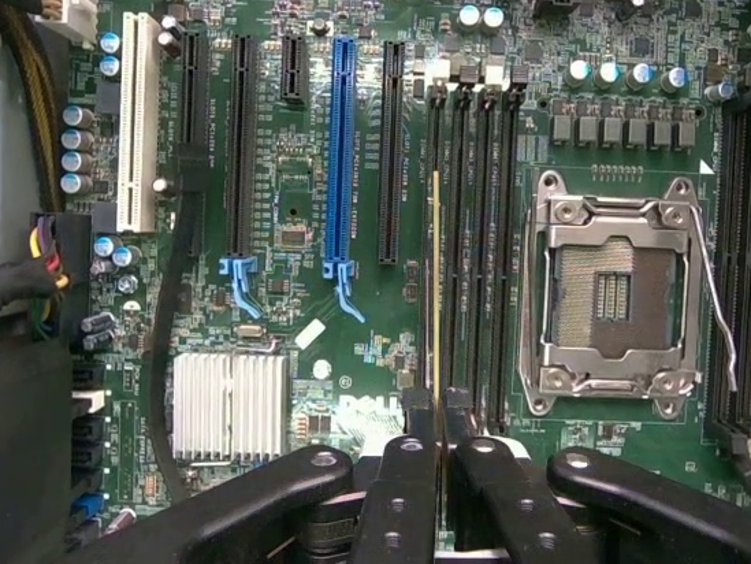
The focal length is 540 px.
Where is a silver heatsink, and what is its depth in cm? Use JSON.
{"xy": [231, 407], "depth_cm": 22.1}
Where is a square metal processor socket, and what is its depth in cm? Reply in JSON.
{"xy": [617, 297], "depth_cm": 22.6}
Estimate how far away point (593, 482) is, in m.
0.094
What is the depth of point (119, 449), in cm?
22.7
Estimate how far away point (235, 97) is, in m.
0.216
